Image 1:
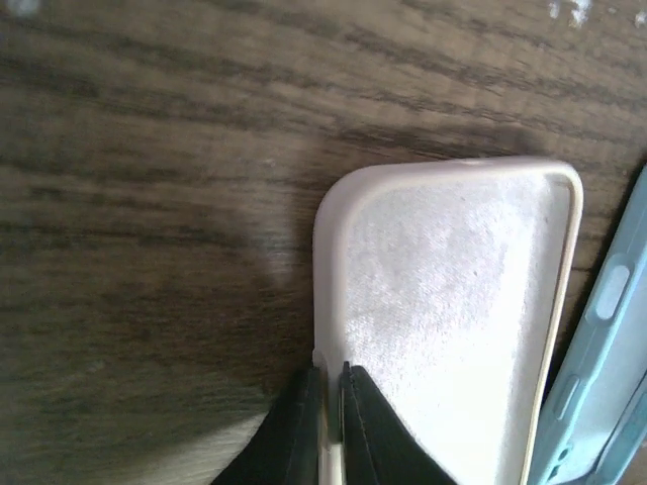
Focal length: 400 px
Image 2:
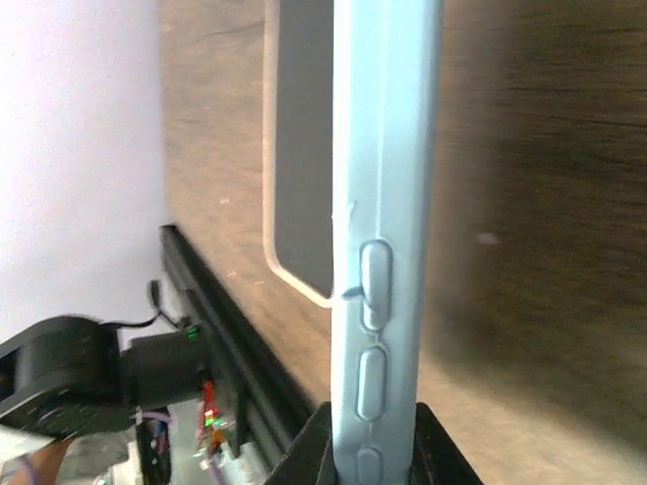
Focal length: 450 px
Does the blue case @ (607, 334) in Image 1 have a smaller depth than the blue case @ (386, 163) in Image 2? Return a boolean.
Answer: false
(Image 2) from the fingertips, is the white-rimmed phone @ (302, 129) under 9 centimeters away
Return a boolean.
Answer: false
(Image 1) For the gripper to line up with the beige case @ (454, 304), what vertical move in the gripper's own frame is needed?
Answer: 1.0 centimeters up
